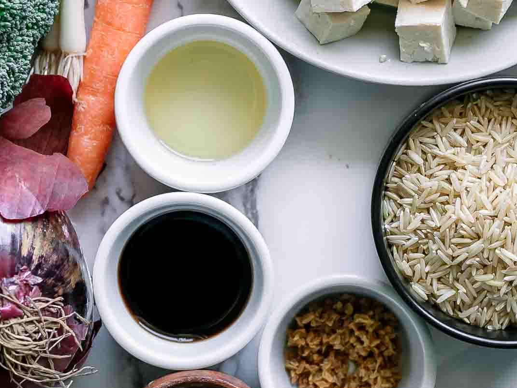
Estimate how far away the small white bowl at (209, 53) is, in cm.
55.9
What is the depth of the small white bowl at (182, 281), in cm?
55.3
